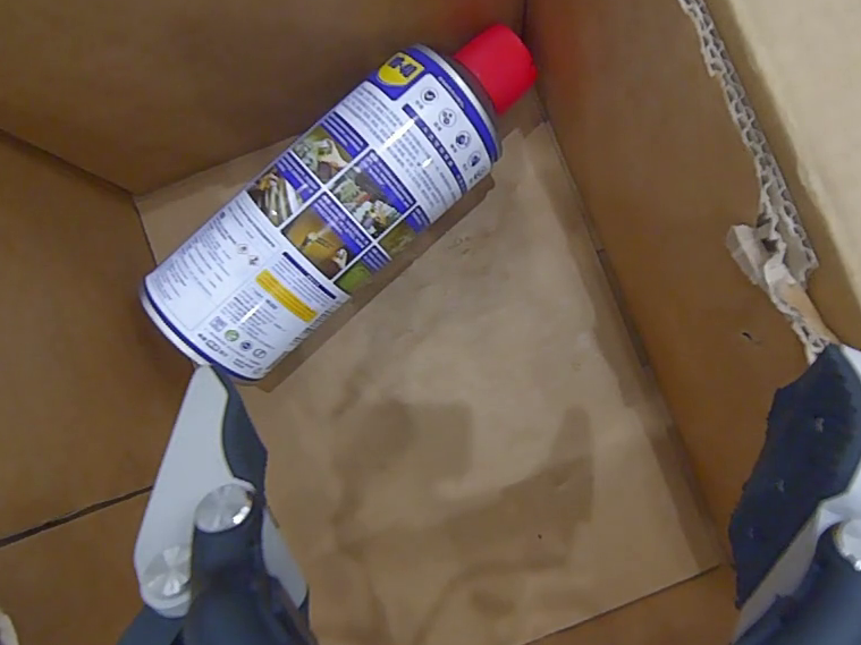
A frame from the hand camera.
Quick question, how long is the spray can?
196mm.

How wide does the spray can measure?
60mm.

